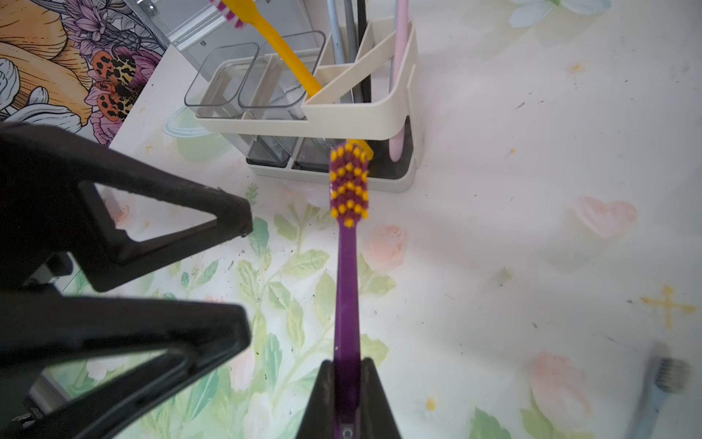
Question: Depth reading at the toothbrush holder at pixel <357, 114> (mm)? Roughly is fine. Reply in plain English.
Answer: The toothbrush holder at pixel <357, 114> sits 179 mm from the camera.

Question: Depth reading at the surface at <414, 195> (mm)? Roughly is fine. Reply in plain English.
Answer: From the lens, the surface at <414, 195> is about 259 mm away.

Question: Check which of the surface at <377, 292> and the surface at <137, 143> is farther from the camera. Reply in plain English.
Answer: As for the surface at <377, 292> and the surface at <137, 143>, the farther away is the surface at <137, 143>.

Question: How far from the camera would you say the surface at <399, 148> is (mm)? Roughly is fine. Reply in plain English.
Answer: From where the picture was taken, the surface at <399, 148> is about 246 mm away.

